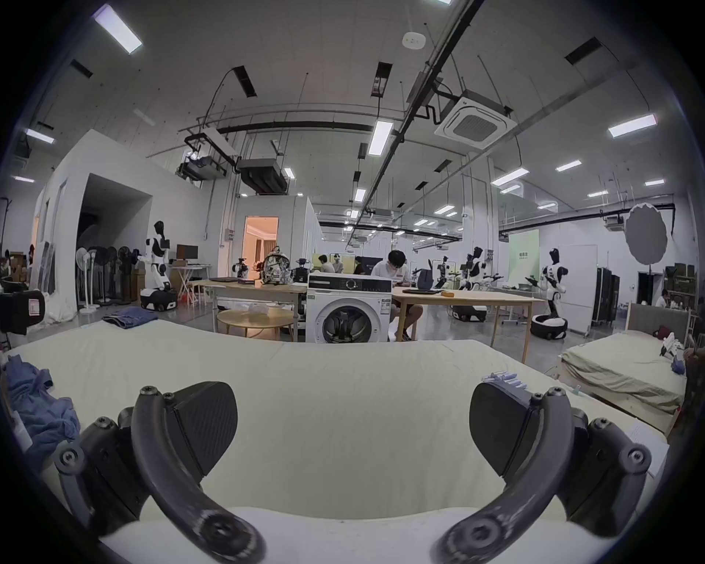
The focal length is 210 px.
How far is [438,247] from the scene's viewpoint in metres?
8.093

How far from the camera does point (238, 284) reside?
1.483 metres

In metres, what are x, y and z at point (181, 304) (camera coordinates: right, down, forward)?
(-3.452, 0.463, 3.278)

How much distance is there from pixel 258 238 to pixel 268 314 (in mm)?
5548

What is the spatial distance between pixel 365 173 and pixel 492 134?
260.69 inches

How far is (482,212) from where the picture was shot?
5863mm

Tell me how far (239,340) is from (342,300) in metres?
0.756

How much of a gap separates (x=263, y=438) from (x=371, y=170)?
30.682 feet

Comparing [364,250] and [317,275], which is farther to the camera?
[364,250]

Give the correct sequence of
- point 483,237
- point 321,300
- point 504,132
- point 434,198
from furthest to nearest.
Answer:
point 434,198 > point 483,237 > point 504,132 > point 321,300

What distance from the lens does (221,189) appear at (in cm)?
515.8

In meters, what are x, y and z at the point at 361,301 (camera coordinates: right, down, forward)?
(0.061, 0.133, 1.440)

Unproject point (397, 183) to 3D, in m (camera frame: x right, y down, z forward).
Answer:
(2.050, -4.520, 8.766)

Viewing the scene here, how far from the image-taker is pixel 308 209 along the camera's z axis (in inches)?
262.64

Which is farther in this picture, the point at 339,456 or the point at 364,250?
the point at 364,250

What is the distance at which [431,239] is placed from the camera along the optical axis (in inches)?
324.37

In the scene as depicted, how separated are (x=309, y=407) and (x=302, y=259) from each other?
261.5 cm

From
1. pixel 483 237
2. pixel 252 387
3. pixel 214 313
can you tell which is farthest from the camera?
pixel 483 237

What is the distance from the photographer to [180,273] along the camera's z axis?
361.2 cm

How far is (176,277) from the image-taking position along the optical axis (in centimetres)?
351.5

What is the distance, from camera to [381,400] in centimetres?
49.9

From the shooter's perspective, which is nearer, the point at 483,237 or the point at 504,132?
the point at 504,132

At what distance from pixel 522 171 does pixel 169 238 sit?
8648mm
